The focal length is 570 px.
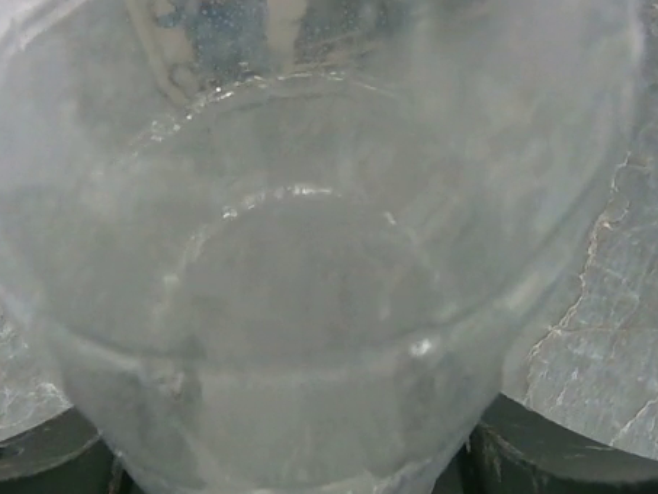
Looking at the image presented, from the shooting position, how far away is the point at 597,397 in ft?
1.20

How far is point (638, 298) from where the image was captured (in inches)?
15.89

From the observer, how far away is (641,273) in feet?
1.36

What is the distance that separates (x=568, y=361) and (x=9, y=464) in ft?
1.21

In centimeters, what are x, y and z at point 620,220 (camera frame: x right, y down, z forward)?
(22.2, -2.0, 44.0)

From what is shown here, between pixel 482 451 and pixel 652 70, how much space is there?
22.00 inches

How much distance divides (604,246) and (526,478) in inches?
15.99

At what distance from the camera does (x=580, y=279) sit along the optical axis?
41.1 centimetres

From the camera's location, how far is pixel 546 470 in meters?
0.07

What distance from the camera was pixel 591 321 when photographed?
393mm

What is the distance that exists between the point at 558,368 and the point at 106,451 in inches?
13.92

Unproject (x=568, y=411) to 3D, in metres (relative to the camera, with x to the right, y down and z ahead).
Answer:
(0.151, 0.104, 0.359)

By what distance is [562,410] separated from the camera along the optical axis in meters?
0.36

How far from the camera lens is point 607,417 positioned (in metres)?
0.36

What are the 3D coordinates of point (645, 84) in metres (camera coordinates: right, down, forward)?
(0.282, -0.144, 0.522)

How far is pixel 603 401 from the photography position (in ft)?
1.19
